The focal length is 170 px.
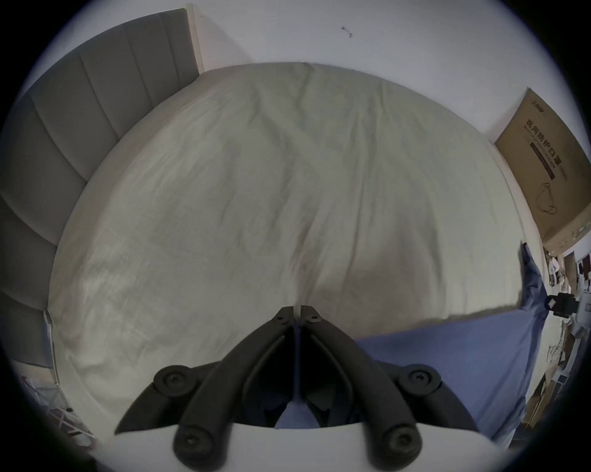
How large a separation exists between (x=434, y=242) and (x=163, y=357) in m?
0.293

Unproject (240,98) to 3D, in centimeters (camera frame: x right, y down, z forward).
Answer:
(-11.0, -27.7, 26.7)

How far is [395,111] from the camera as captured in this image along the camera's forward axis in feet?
0.908

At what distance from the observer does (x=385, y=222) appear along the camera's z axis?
0.160m

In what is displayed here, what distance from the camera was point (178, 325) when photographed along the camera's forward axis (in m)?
0.115

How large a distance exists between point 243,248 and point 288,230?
0.139 feet

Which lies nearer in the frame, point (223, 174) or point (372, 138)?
point (223, 174)

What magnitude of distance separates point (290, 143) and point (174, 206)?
15.6 cm

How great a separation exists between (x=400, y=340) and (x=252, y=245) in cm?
16.0

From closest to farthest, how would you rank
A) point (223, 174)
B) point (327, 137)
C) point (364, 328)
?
point (364, 328) < point (223, 174) < point (327, 137)

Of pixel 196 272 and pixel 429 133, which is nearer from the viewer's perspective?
pixel 196 272

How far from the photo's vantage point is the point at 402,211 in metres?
0.166

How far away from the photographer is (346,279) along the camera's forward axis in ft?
0.451

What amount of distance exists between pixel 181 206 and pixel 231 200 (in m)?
0.059

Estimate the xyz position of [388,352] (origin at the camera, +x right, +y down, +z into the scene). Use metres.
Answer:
(0.082, 0.102, 0.119)

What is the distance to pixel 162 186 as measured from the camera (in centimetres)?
17.3

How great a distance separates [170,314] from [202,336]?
0.118ft

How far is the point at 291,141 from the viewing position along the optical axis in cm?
20.2

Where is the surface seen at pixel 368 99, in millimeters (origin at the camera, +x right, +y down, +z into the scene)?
(163, -307, 288)

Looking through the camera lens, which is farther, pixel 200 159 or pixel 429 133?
pixel 429 133

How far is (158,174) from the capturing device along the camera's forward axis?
0.181m

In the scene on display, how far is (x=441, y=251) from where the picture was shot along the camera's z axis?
149 millimetres

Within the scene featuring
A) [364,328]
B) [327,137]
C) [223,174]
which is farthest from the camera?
[327,137]
